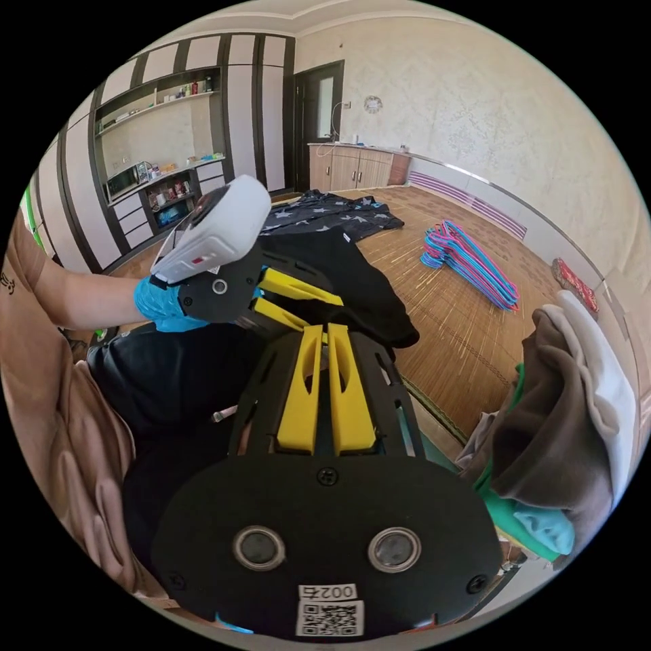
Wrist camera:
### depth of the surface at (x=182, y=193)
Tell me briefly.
Somewhere near 161.5 centimeters.

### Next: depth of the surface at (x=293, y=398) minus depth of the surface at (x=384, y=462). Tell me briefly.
Something like 2.6 centimeters.

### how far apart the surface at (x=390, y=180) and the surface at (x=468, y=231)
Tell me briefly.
Just about 88.3 centimeters.

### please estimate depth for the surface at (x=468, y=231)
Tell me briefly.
It's about 72.2 centimeters away.

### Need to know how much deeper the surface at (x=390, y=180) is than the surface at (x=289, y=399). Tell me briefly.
About 113.3 centimeters further away.

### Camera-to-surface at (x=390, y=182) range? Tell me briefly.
Depth: 122.9 centimeters.

